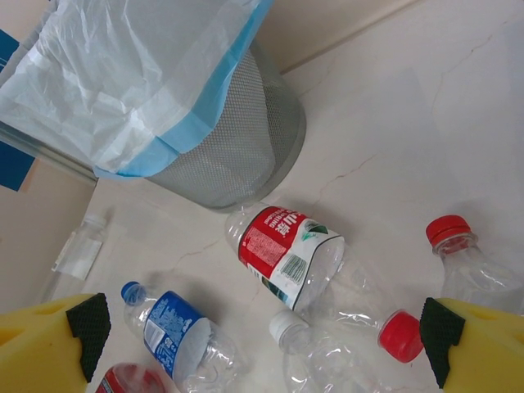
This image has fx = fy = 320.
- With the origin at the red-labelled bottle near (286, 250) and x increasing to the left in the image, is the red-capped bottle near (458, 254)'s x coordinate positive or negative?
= negative
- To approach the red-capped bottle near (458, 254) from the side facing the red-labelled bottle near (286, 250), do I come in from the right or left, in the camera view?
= left
